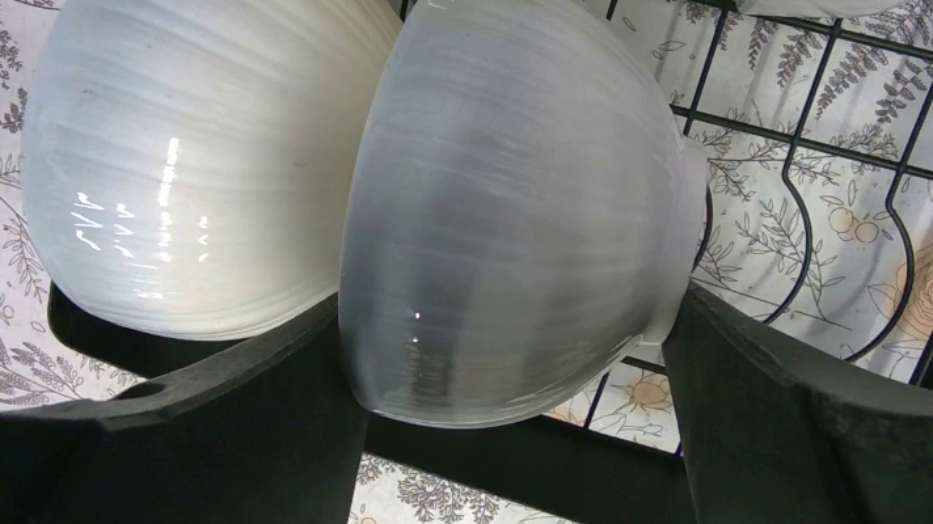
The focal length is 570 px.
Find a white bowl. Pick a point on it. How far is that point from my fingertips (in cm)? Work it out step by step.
Where the fingertips would meet: at (521, 285), depth ≈ 14.9 cm
White bowl: at (524, 223), depth ≈ 10.0 cm
Ahead = object depth - fingertip depth = 10.0 - 14.9 = -4.9 cm
Right of the fingertips ≈ 0.1 cm
Down from the fingertips ≈ -1.7 cm
Straight-line distance = sqrt(ahead^2 + right^2 + down^2) = sqrt((-4.9)^2 + 0.1^2 + (-1.7)^2) = 5.2 cm
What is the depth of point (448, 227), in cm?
9.8
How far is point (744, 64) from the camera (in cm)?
20.9
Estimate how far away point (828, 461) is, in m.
0.07
